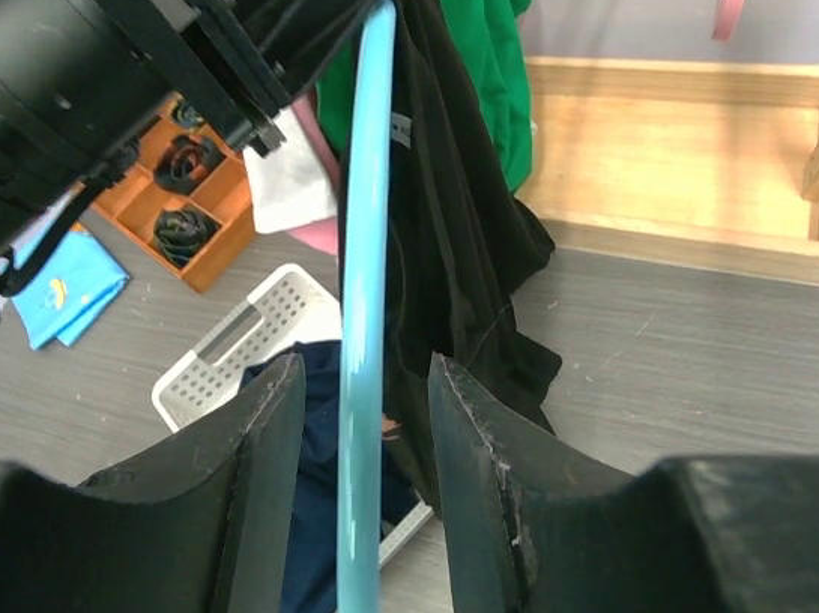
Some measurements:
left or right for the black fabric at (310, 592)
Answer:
left
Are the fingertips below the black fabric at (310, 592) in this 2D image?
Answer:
no
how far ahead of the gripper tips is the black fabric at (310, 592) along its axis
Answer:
around 0.039 meters
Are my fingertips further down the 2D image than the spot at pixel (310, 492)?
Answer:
no
